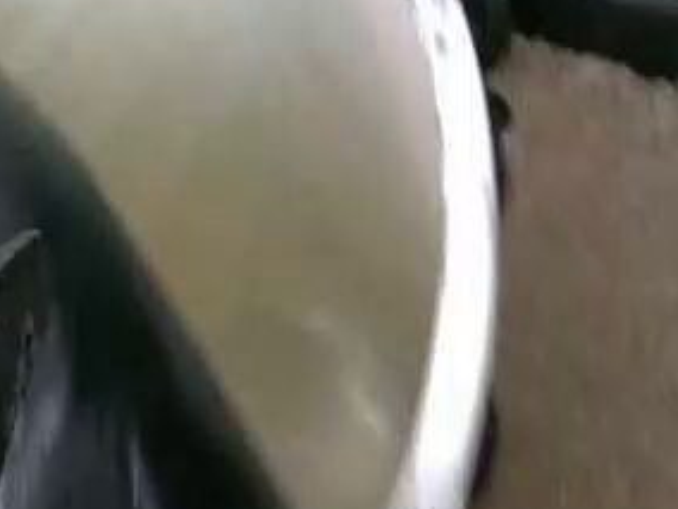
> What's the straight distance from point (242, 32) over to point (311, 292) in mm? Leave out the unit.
123
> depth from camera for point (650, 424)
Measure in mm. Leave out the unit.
405
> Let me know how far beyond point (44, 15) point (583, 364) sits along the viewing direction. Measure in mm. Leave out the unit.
143
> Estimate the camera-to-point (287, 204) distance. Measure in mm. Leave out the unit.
338
